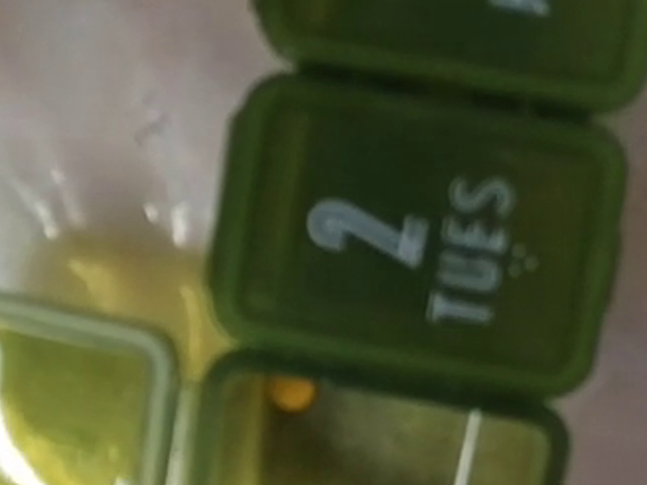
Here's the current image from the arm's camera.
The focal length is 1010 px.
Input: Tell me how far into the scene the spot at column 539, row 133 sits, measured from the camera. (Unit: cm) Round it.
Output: 10 cm
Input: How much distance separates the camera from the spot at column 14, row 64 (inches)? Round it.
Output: 5 in
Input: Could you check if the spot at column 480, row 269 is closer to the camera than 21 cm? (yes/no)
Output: Yes
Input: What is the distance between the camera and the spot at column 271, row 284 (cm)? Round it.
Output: 10 cm
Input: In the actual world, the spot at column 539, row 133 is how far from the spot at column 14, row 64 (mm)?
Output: 73 mm
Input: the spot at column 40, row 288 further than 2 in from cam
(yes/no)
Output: Yes
